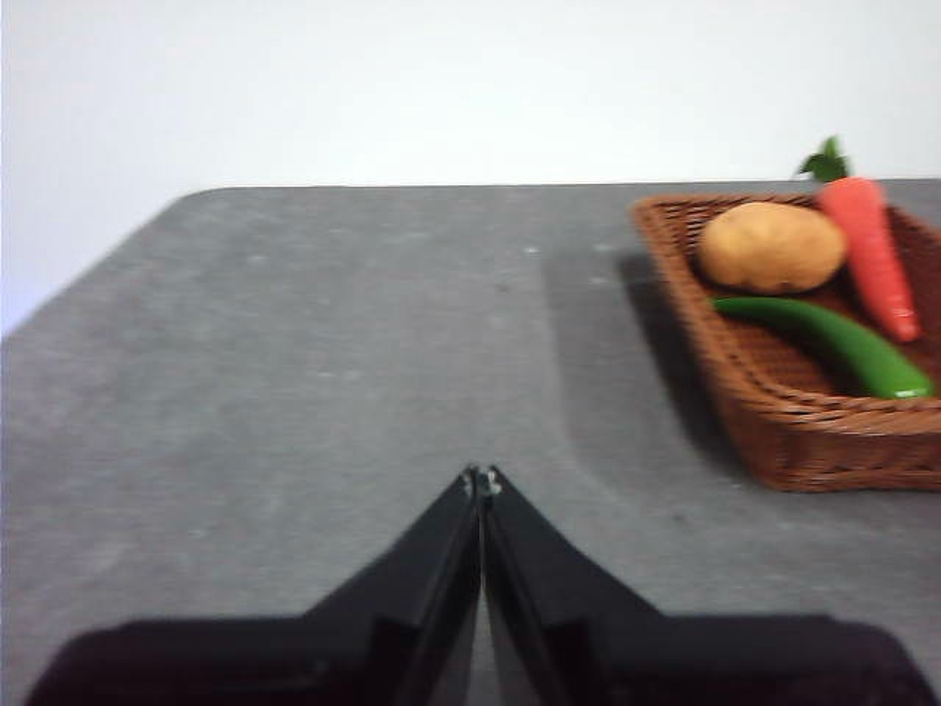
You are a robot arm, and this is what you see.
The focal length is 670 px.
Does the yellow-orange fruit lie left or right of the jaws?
right
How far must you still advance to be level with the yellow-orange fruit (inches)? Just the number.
12.8
